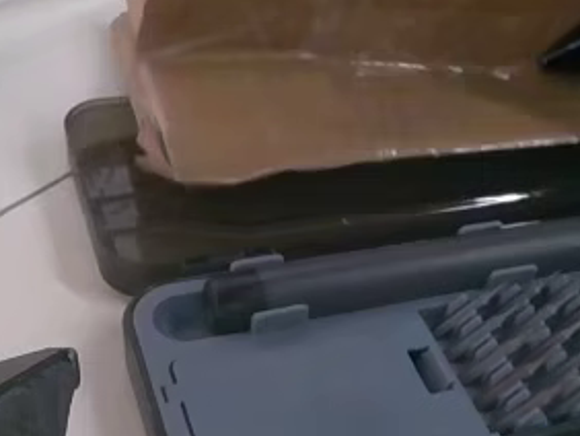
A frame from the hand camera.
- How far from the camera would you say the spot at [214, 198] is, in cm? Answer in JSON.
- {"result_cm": 25.2}
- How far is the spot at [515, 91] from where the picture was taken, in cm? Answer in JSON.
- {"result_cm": 29.2}
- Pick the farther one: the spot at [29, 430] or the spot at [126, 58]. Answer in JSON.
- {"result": "spot at [126, 58]"}
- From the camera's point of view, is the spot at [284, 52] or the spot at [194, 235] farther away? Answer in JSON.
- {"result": "spot at [284, 52]"}
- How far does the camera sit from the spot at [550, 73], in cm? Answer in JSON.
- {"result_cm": 30.4}
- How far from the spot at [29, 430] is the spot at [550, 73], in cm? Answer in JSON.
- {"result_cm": 26.2}
